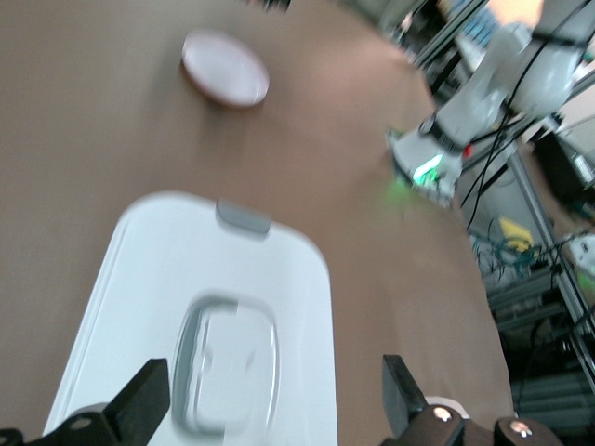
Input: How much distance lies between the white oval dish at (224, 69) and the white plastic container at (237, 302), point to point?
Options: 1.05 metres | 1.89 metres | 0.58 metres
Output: 0.58 metres
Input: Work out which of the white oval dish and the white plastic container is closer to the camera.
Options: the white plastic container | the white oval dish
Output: the white plastic container
